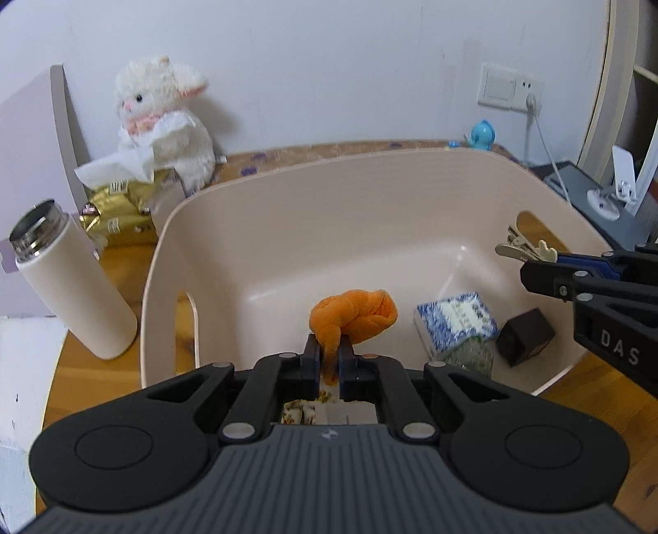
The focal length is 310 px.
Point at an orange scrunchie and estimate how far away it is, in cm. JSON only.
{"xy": [353, 314], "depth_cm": 14.8}
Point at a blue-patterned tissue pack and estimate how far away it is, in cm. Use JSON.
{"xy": [454, 321], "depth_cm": 23.1}
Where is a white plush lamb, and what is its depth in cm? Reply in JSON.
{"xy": [165, 119], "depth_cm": 34.4}
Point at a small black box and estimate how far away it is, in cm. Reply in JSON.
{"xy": [524, 337], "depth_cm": 20.4}
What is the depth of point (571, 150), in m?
0.581
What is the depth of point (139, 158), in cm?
31.2
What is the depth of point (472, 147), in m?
0.498
